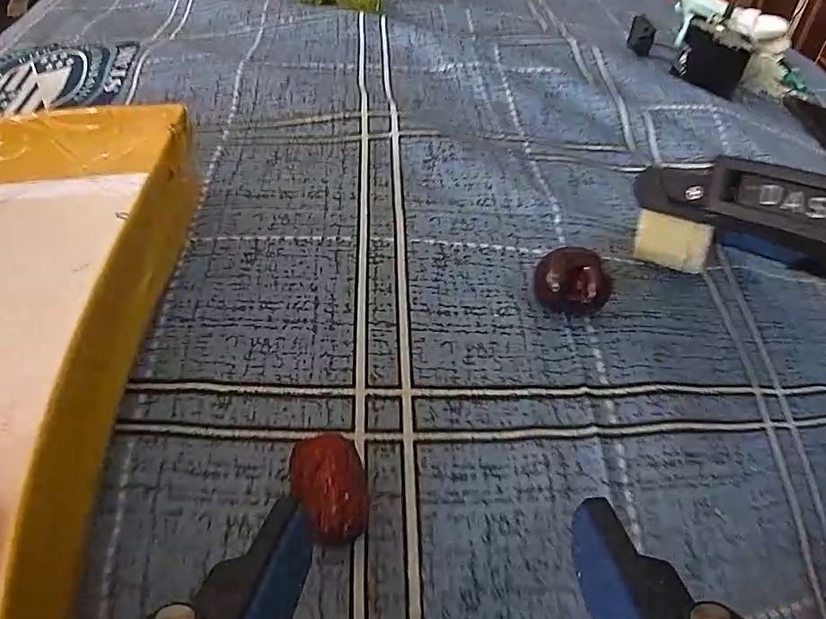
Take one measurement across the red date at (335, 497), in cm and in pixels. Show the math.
Actual span ≈ 2.9 cm
Edges: (309, 437), (354, 539)
Apparent span = √((354 - 309)² + (539 - 437)²) = 111 px
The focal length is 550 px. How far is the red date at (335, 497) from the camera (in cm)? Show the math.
Distance from the camera = focal length · actual span / apparent span = 550 · 2.9 / 111 = 14.4 cm
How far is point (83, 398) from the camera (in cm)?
12.0
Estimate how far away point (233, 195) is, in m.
0.213
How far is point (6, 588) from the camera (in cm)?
7.9
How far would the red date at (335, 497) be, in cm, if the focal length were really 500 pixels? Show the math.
Distance from the camera = focal length · actual span / apparent span = 500 · 2.9 / 111 = 13.1 cm
